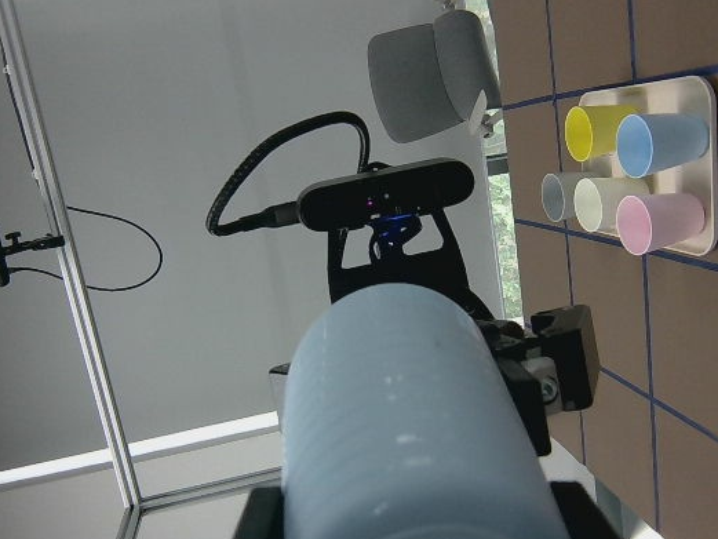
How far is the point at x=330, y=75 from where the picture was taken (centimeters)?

223.9

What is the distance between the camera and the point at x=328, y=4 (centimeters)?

220.6

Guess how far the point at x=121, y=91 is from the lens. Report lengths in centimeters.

218.6

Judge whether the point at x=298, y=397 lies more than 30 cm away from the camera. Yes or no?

No

